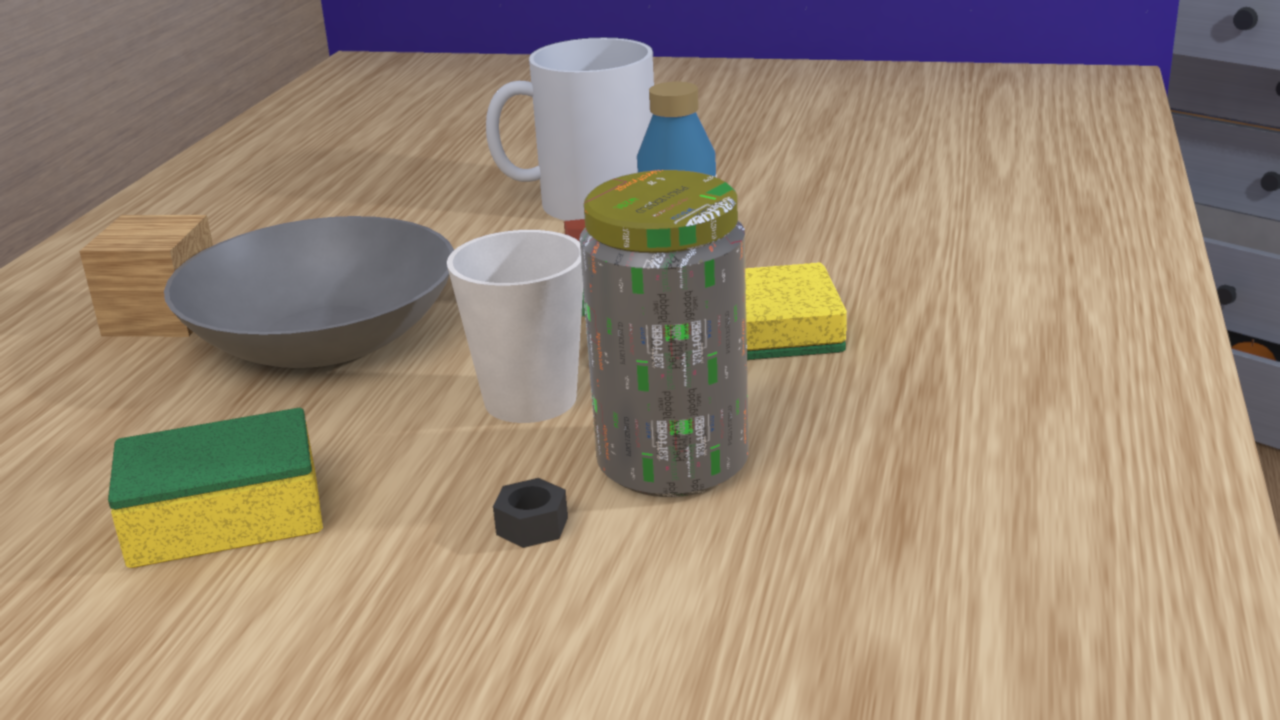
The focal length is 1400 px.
Input: Tell me how far into the scene the spot at pixel <424, 634> sits, measured from the camera. Round it.
Output: Approximately 62 cm.
Input: Tell me how far into the scene the nut at pixel <530, 512> sits, measured from the camera. Round it.
Output: Approximately 67 cm.
Input: Tell me how far into the scene the mug at pixel <580, 118> sits, measured from the camera. Round it.
Output: Approximately 100 cm.
